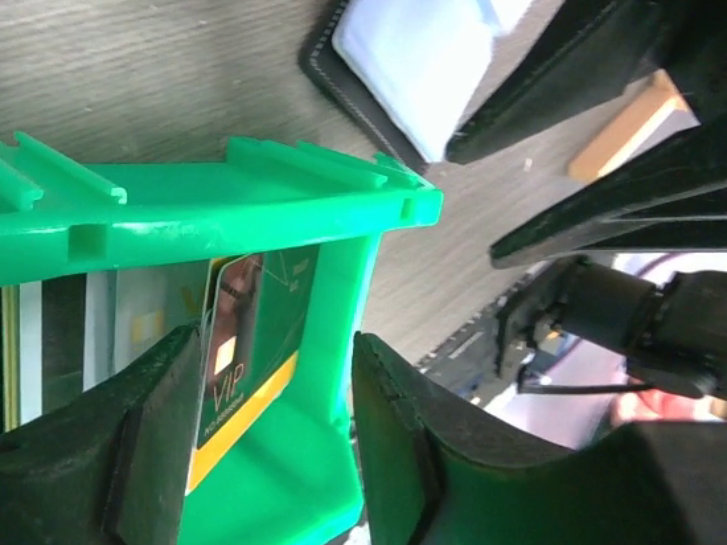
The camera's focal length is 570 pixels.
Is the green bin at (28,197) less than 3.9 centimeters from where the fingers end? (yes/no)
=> no
